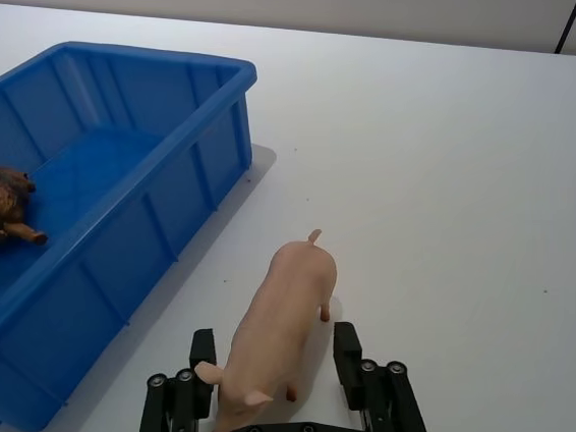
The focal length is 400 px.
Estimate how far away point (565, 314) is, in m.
0.20
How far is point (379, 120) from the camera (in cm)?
32.5
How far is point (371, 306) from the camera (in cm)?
21.2
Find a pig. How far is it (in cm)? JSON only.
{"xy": [268, 344], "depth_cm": 15.2}
